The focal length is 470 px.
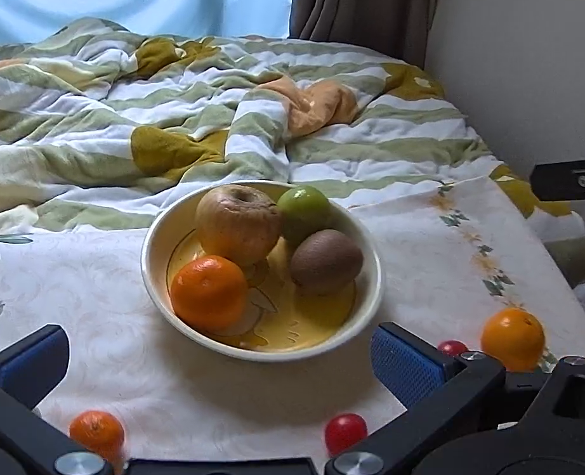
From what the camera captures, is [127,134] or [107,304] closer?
[107,304]

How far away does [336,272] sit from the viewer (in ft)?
1.23

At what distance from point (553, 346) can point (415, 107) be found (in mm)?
784

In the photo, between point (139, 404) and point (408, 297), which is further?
point (408, 297)

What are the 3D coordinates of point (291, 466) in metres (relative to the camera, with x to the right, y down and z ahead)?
(0.001, 0.034, 0.064)

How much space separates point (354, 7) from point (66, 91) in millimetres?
953

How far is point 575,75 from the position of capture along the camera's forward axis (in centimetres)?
85.5

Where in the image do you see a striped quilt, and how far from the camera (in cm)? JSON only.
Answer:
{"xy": [68, 134], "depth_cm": 78.2}

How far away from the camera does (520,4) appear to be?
3.163 feet

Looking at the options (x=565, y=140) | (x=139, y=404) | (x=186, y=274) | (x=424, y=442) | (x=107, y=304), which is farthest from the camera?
(x=565, y=140)

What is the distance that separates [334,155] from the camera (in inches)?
35.93

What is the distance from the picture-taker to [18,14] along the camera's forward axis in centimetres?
120.9

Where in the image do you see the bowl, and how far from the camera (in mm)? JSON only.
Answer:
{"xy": [372, 286], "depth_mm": 380}

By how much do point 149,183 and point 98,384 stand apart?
49.8 cm

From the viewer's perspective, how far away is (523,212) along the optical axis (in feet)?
2.24

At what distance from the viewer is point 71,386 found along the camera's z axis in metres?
0.30

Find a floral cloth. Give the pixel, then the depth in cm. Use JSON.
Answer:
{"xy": [93, 305], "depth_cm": 35.5}

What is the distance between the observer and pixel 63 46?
104.8 cm

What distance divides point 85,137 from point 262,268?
20.76 inches

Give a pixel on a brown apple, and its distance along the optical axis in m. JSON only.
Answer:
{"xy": [239, 222], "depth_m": 0.361}

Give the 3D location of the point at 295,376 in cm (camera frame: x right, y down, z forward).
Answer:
(0.4, 10.2, 33.9)
